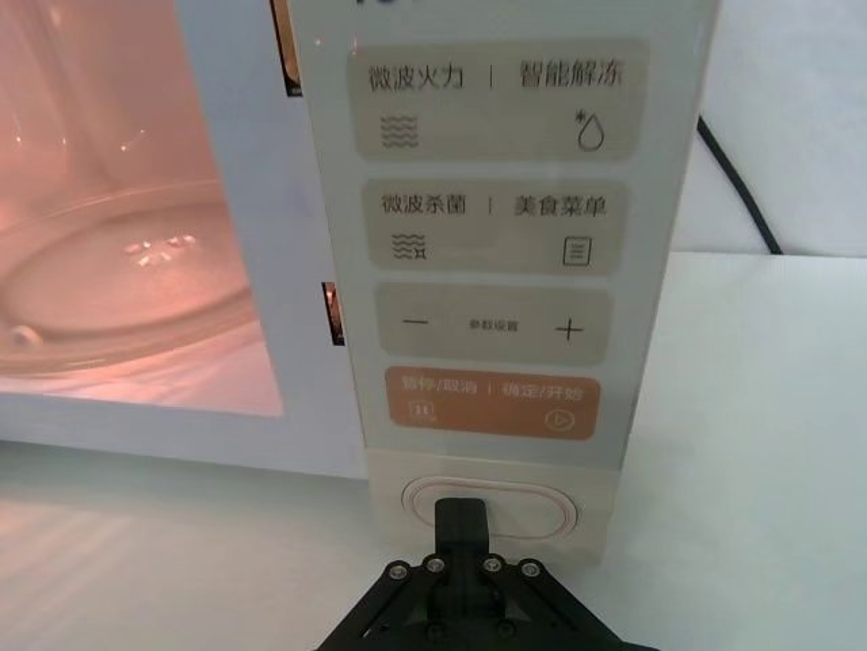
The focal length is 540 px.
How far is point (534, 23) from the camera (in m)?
0.097
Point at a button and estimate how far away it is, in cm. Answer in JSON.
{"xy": [515, 509], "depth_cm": 17.3}
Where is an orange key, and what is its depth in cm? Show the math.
Location: (495, 399)
Endpoints: (388, 397), (599, 410)
Apparent size = sqrt((599 - 388)**2 + (410 - 397)**2) = 211 px
Actual size ~ 5.9 cm
Depth = focal length * actual size / apparent size = 540 * 5.9 / 211 = 15.1 cm
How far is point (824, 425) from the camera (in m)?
0.260
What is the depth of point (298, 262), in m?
0.136
